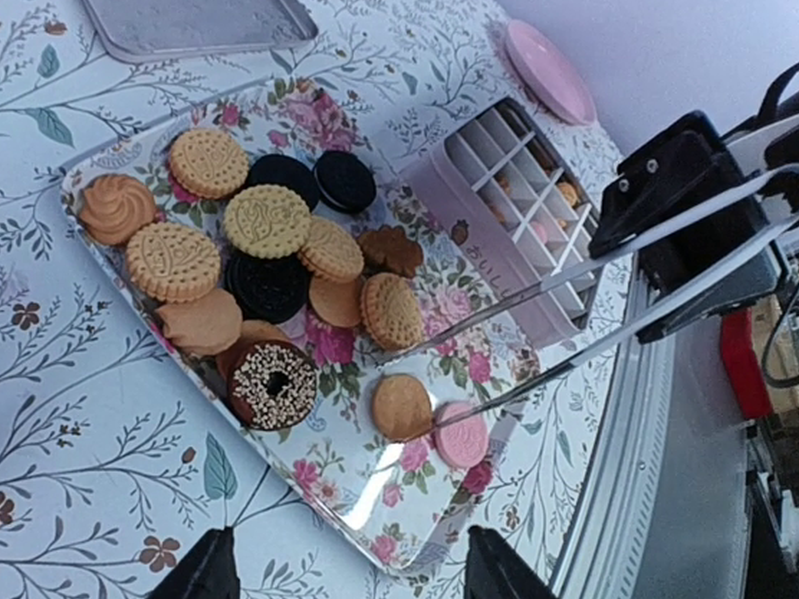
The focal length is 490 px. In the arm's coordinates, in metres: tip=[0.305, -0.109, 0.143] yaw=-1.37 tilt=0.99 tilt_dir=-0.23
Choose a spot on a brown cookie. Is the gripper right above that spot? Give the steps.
Brown cookie: pixel (388, 250)
Going straight down, the gripper lands at: (187, 522)
Offset right in the picture ~ 0.108 m
Offset up in the picture ~ 0.170 m
Picture right, in the arm's axes = (cos(yaw), sin(yaw)) = (cos(-1.37), sin(-1.37)) = (0.199, -0.980)
Picture up, in the arm's axes = (-sin(yaw), cos(yaw)) = (0.980, 0.199)
Move = offset right * picture right + offset up * picture up = 0.108 * (0.199, -0.980) + 0.170 * (0.980, 0.199) = (0.188, -0.072) m
New position = tip + move = (0.305, -0.109) + (0.188, -0.072) = (0.493, -0.181) m
Length of the move = sqrt(0.188**2 + (-0.072)**2) = 0.201 m
Lined up (within 0.02 m)? 0.201 >= 0.02, so no
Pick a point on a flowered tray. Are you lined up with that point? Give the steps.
Flowered tray: pixel (388, 494)
Going straight down, the gripper lands at: (187, 522)
Offset right in the picture ~ 0.113 m
Offset up in the picture ~ 0.019 m
Picture right, in the arm's axes = (cos(yaw), sin(yaw)) = (cos(-1.37), sin(-1.37)) = (0.199, -0.980)
Picture up, in the arm's axes = (-sin(yaw), cos(yaw)) = (0.980, 0.199)
Move = offset right * picture right + offset up * picture up = 0.113 * (0.199, -0.980) + 0.019 * (0.980, 0.199) = (0.041, -0.107) m
New position = tip + move = (0.305, -0.109) + (0.041, -0.107) = (0.346, -0.216) m
Length of the move = sqrt(0.041**2 + (-0.107)**2) = 0.115 m
Lined up (within 0.02 m)? 0.115 >= 0.02, so no
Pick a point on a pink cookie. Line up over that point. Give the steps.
Pink cookie: pixel (462, 444)
Going straight down, the gripper lands at: (187, 522)
Offset right in the picture ~ 0.168 m
Offset up in the picture ~ 0.050 m
Picture right, in the arm's axes = (cos(yaw), sin(yaw)) = (cos(-1.37), sin(-1.37)) = (0.199, -0.980)
Picture up, in the arm's axes = (-sin(yaw), cos(yaw)) = (0.980, 0.199)
Move = offset right * picture right + offset up * picture up = 0.168 * (0.199, -0.980) + 0.050 * (0.980, 0.199) = (0.082, -0.155) m
New position = tip + move = (0.305, -0.109) + (0.082, -0.155) = (0.387, -0.264) m
Length of the move = sqrt(0.082**2 + (-0.155)**2) = 0.175 m
Lined up to begin with (within 0.02 m)? 0.175 >= 0.02, so no
